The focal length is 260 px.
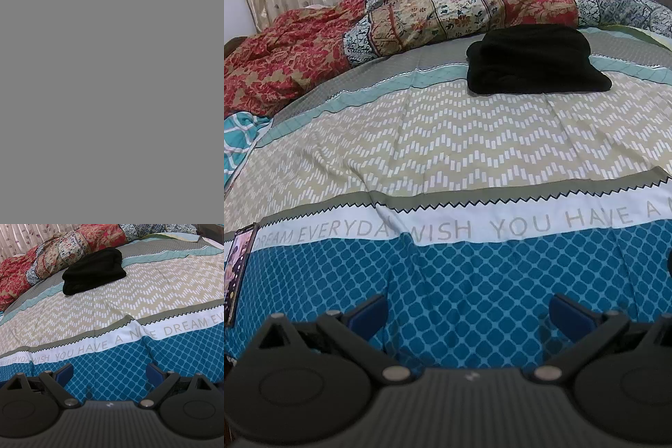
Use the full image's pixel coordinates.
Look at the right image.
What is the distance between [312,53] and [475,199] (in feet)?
2.273

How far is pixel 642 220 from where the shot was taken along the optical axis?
0.172 m

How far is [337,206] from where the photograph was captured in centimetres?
26.5

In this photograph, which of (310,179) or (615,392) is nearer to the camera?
(615,392)

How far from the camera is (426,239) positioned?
22.0cm

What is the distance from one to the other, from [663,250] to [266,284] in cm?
38.5

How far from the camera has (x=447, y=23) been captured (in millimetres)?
494

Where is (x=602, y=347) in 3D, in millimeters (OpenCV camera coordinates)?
(47, 38, 62)

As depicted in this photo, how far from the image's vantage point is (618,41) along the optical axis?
416 millimetres

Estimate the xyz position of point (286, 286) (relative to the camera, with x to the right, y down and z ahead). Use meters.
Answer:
(-0.166, 0.060, 0.218)

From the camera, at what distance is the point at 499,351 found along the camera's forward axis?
0.153 meters

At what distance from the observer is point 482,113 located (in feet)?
1.032

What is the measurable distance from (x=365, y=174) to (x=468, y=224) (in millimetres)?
136

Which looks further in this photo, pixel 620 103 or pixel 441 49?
pixel 441 49

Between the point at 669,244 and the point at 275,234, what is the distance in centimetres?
42.1

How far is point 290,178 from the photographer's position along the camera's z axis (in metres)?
0.335

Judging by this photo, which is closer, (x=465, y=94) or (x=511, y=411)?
(x=511, y=411)
